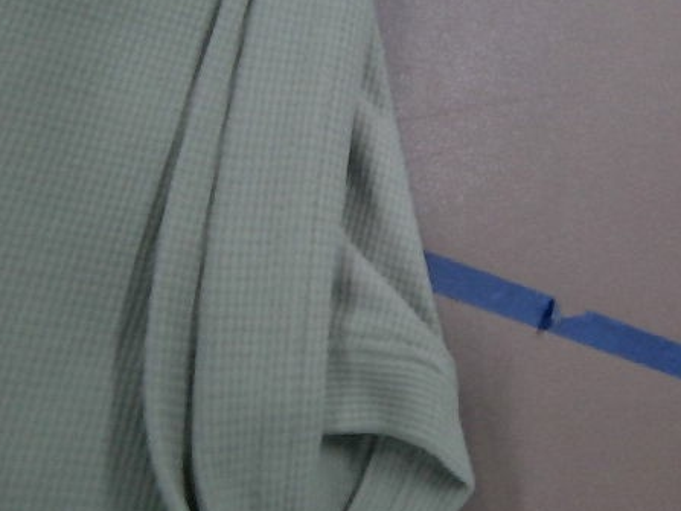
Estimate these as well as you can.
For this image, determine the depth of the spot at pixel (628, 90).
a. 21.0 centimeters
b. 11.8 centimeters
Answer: a
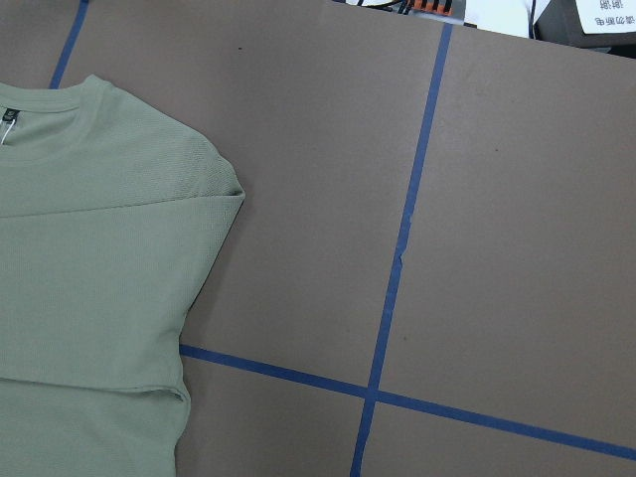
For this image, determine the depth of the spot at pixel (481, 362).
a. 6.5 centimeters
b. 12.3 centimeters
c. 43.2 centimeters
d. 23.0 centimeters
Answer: c
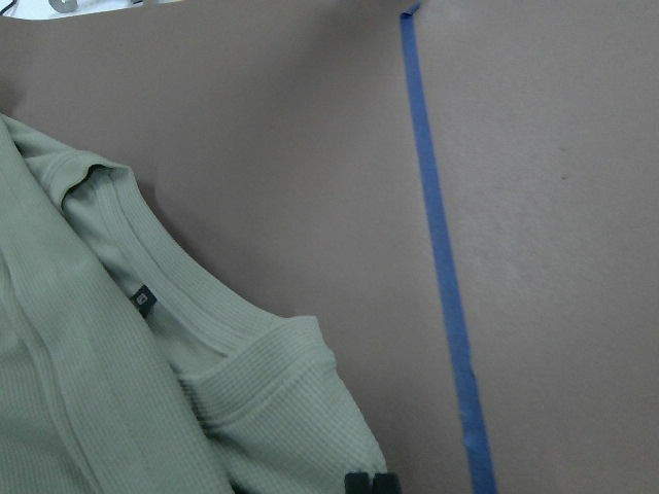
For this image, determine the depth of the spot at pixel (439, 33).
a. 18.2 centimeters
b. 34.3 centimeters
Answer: b
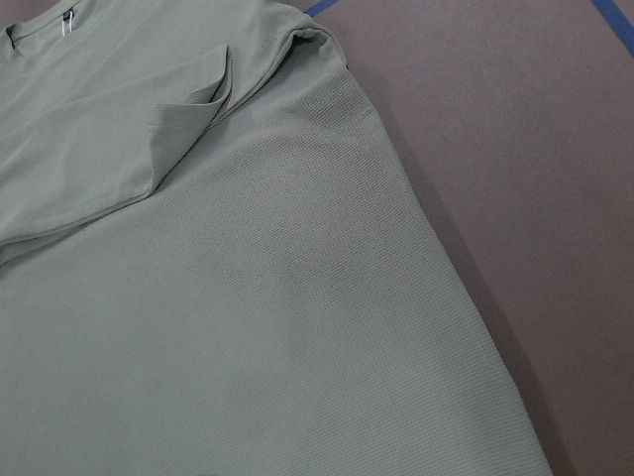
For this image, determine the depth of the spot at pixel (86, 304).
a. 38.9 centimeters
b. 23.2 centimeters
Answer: a
